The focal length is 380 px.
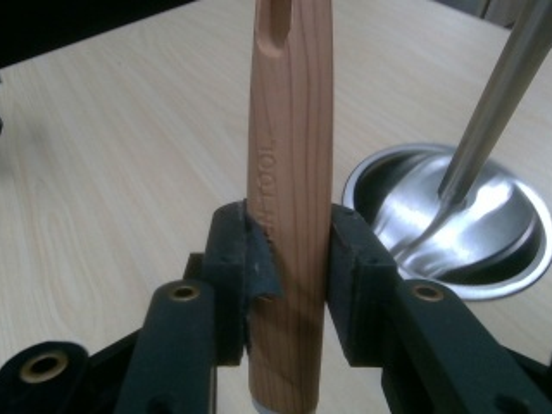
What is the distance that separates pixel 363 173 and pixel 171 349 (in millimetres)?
274

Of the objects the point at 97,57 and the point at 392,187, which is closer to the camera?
the point at 392,187

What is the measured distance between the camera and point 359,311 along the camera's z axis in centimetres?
7.4

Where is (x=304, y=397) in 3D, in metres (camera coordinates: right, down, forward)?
(0.007, 0.047, 0.093)

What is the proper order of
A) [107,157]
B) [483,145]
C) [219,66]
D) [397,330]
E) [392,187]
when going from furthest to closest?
[219,66], [107,157], [392,187], [483,145], [397,330]

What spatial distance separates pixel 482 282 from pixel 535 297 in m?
0.032

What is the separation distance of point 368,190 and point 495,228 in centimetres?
9.1

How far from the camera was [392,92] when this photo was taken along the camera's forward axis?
0.384 m

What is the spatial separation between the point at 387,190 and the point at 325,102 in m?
0.231

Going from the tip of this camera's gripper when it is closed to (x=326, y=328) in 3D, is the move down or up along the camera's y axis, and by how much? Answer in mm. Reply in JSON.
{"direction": "down", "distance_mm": 70}

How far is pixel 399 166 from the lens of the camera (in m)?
0.314

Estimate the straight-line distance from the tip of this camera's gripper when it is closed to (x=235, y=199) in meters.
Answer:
0.196

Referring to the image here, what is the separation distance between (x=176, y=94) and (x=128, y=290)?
228 millimetres

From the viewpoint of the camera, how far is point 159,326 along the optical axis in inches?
2.27

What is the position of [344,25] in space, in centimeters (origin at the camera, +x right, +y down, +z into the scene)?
(8.4, -22.7, 47.4)

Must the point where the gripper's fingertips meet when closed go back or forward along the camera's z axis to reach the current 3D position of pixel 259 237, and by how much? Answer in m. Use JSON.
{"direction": "back", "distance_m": 0.028}

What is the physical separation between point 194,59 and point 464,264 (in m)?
0.356

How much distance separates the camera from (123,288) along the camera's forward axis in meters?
0.258

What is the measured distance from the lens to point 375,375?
0.221 m

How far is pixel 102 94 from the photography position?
15.90 inches

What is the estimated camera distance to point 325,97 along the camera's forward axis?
0.082 metres

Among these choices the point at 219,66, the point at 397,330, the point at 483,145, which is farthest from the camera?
the point at 219,66

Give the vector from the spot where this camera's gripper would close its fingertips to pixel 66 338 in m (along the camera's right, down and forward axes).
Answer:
(-0.138, 0.081, 0.124)

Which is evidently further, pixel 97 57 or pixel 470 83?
pixel 97 57

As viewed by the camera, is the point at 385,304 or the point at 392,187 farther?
the point at 392,187

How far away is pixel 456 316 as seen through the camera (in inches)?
2.49

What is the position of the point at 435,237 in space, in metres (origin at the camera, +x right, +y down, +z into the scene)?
(0.113, 0.021, 0.275)
